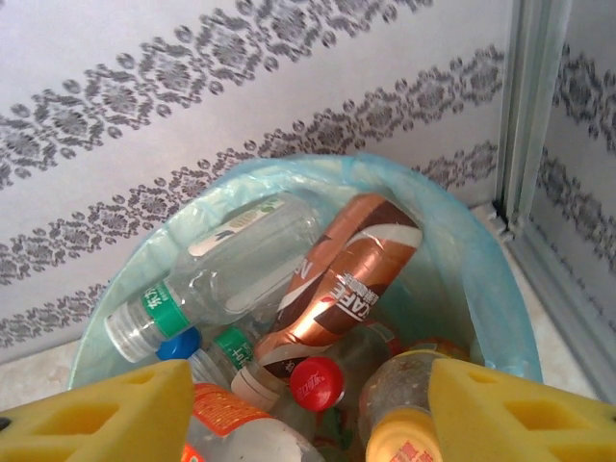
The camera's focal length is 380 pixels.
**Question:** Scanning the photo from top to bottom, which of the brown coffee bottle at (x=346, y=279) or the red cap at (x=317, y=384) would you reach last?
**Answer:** the red cap

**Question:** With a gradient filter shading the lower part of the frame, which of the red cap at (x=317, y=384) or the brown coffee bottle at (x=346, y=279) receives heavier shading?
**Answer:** the red cap

